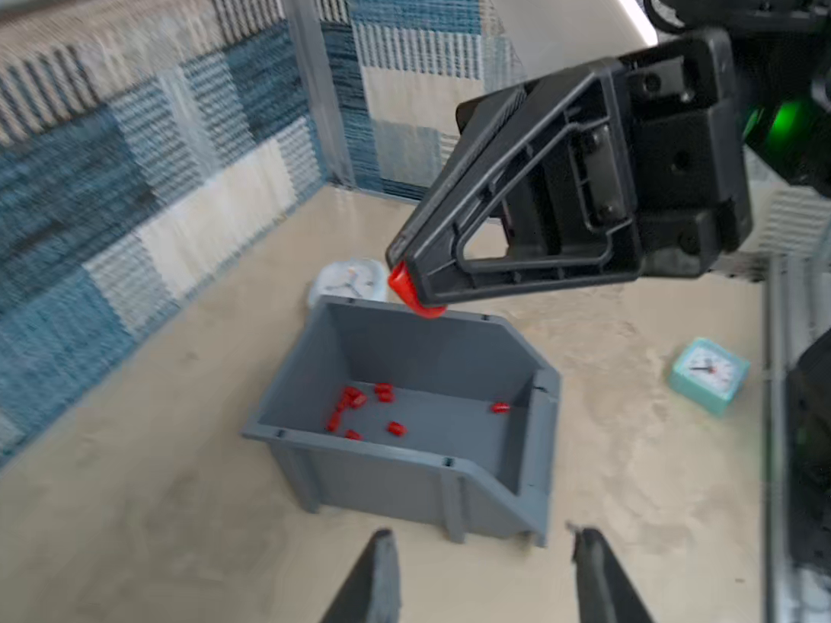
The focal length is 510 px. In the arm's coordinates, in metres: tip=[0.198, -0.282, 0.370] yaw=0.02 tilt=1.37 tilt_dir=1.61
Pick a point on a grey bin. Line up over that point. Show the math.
Grey bin: pixel (417, 468)
Where the gripper would land: below the image
Gap right in the image: about -0.072 m
Gap up in the image: about 0.168 m
Image right, in the arm's axes = (cos(yaw), sin(yaw)) = (cos(0.02), sin(0.02)) = (1.000, 0.020)
Image up, in the arm's axes = (-sin(yaw), cos(yaw)) = (-0.020, 1.000)
Move = gap right * image right + gap up * image up = -0.072 * (1.000, 0.020) + 0.168 * (-0.020, 1.000) = (-0.075, 0.167) m
Goal = tip + move = (0.198, -0.282) + (-0.075, 0.167) = (0.123, -0.115) m
Distance to move = sqrt((-0.075)^2 + 0.167^2) = 0.183 m
Lined up before the move (within 0.02 m)? 0.183 >= 0.02, so no
